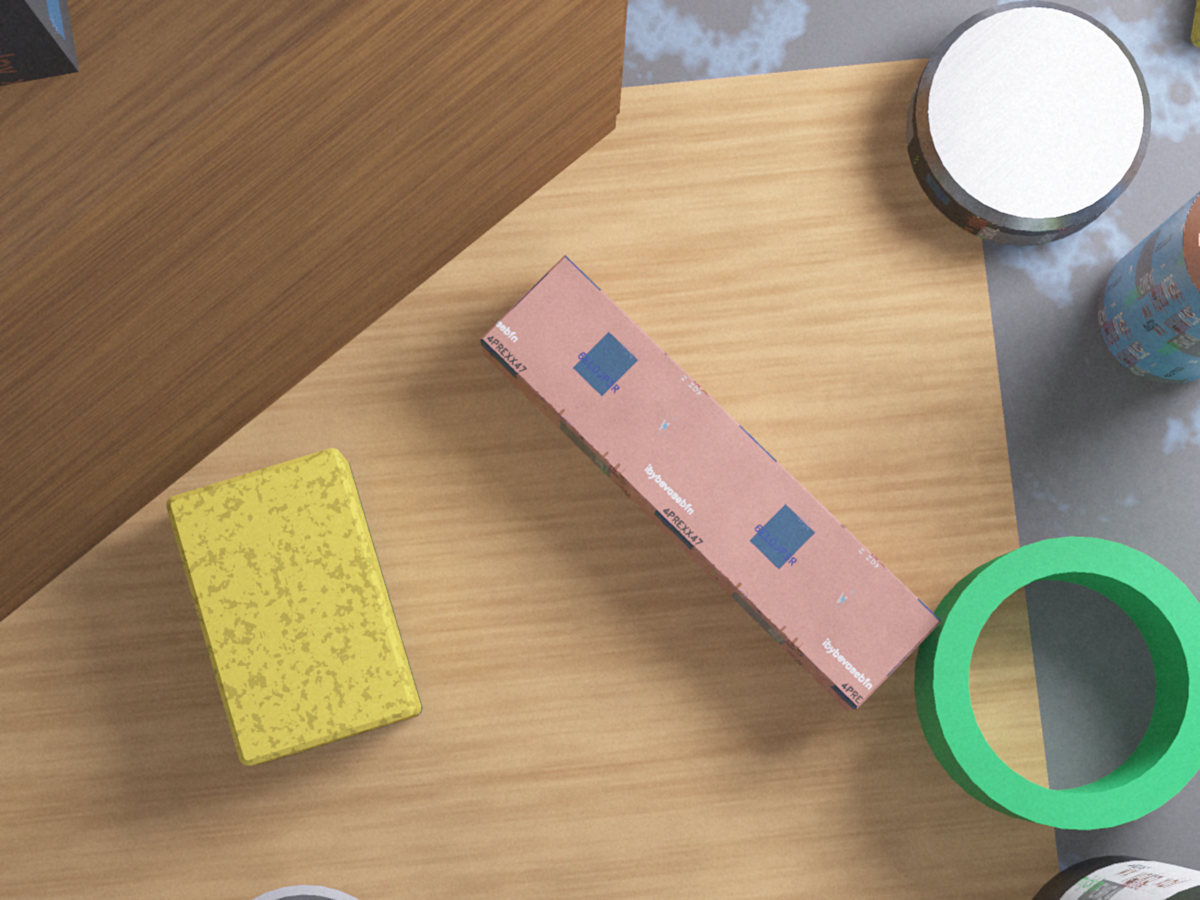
Q1. Depth reading at the spot at (141, 498) in inches? Digits only.
A1. 34.0

Q2. Would you say the can at (1028, 123) lies more than 20 inches from where the camera is? Reply YES or NO.
A2. YES

Q3. Tell me the distance from the viewpoint to the sponge at (293, 607). Answer in inches. Digits only.
A3. 33.0

Q4. In three-dimensional space, how far apart are the box at (708, 484) and the can at (1028, 123) in inches? Digits only.
A4. 6.9

Q5. How big is the depth gap between the box at (708, 484) and the spot at (242, 117) in inches? Digits only.
A5. 10.7

Q6. Report the point-to-point distance between the spot at (855, 567) and the sponge at (293, 607). Answer in inches. Digits only.
A6. 7.7

